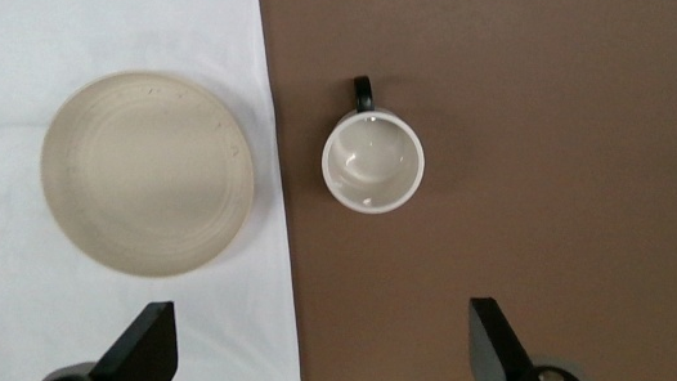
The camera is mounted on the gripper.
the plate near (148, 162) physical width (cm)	22.8
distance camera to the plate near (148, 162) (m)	0.547
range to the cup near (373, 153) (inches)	21.4
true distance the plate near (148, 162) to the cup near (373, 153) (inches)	9.8
